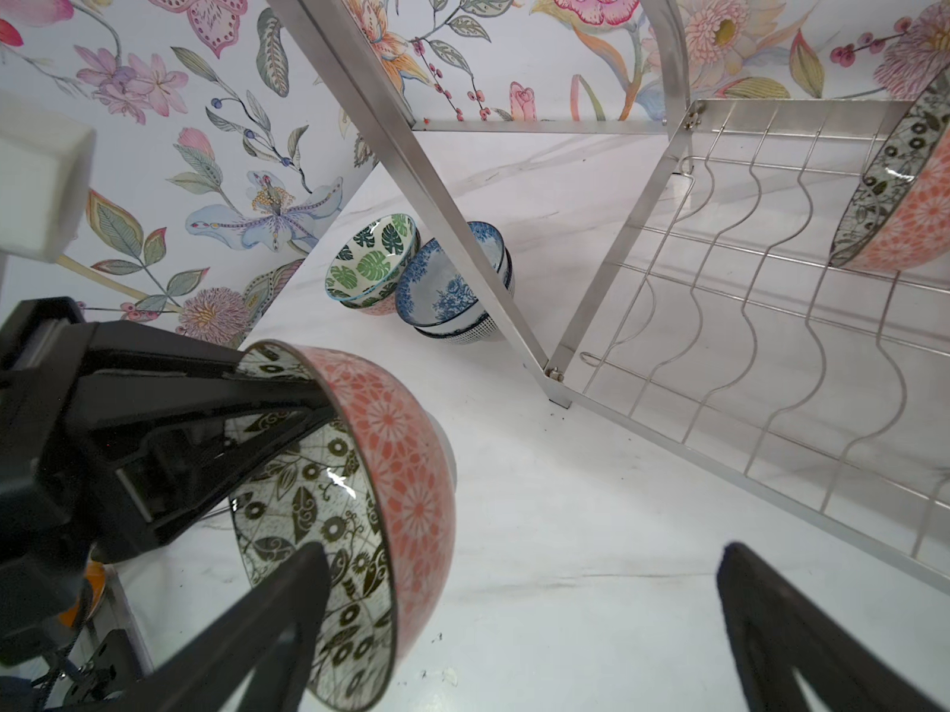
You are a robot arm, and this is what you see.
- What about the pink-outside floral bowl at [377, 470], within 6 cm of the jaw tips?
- Yes
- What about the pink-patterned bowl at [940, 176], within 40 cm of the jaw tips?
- Yes
